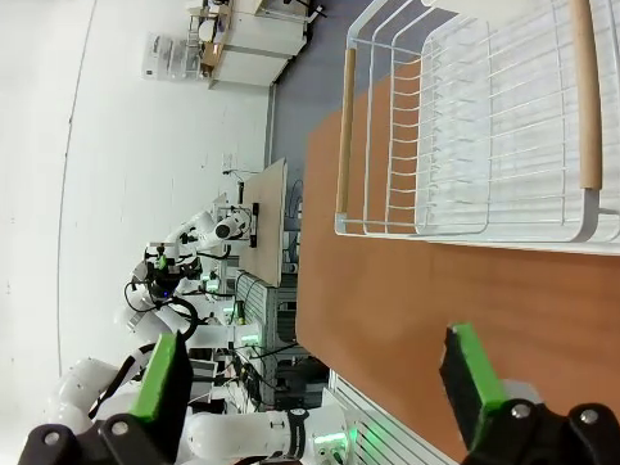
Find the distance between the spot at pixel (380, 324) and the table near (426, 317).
About 14.7 cm
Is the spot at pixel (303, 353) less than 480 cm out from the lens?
Yes
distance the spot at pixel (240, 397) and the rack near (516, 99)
About 233.0 cm
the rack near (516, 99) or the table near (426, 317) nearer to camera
The rack
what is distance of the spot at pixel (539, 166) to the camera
About 45.6 cm
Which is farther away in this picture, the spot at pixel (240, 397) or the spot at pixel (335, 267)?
The spot at pixel (240, 397)
